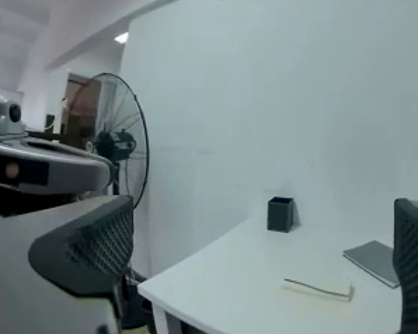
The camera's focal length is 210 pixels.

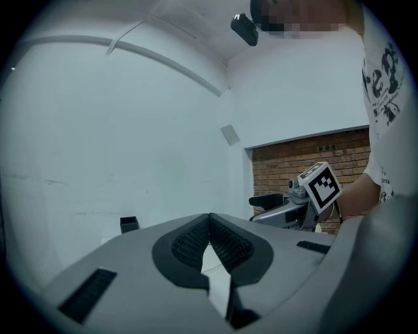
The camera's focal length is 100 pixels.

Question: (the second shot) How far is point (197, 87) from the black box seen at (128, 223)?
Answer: Around 1.42 m, point to point.

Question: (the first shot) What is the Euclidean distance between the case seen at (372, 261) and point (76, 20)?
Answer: It's about 4.23 m.

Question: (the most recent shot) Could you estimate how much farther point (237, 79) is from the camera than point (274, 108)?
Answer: Approximately 0.39 m.

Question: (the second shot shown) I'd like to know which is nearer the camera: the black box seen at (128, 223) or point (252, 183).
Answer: That's the black box seen at (128, 223).

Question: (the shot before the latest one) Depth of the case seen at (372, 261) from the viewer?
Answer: Approximately 0.54 m.

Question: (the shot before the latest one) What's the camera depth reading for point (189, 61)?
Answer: It's 1.27 m away.

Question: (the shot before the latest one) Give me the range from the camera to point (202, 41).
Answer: Roughly 1.20 m.

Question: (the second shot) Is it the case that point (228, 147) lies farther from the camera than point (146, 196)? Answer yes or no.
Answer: yes

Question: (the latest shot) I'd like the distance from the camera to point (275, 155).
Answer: Estimated at 1.01 m.

